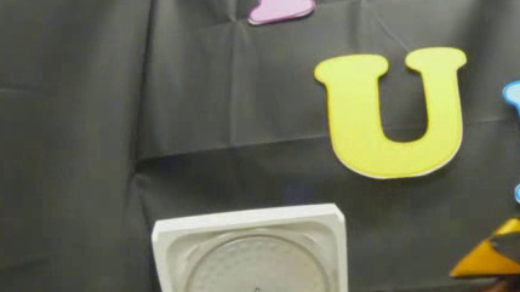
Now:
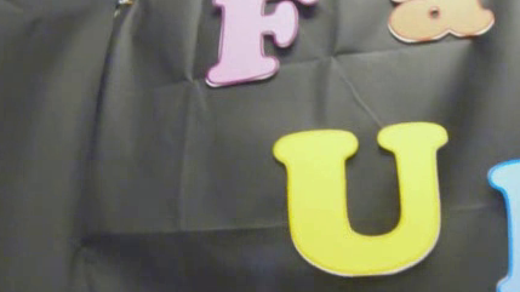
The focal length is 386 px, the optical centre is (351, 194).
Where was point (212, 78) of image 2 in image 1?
[254, 17]
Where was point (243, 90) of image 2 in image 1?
[283, 26]
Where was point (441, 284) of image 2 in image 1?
[466, 188]
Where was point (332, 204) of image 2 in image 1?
[367, 116]
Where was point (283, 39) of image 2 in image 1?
out of view
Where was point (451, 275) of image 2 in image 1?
[474, 180]
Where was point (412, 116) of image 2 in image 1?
[435, 43]
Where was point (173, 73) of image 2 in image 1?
[217, 15]
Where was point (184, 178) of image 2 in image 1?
[234, 103]
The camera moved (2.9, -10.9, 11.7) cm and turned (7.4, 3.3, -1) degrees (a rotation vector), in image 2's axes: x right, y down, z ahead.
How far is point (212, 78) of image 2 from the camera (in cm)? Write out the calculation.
Same point in image 1: (254, 17)
Lens distortion: too large to triangulate
Estimated depth ≈ 86.7 cm
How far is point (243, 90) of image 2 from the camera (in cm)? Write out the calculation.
Same point in image 1: (283, 26)
Lens distortion: too large to triangulate
Estimated depth ≈ 84.9 cm
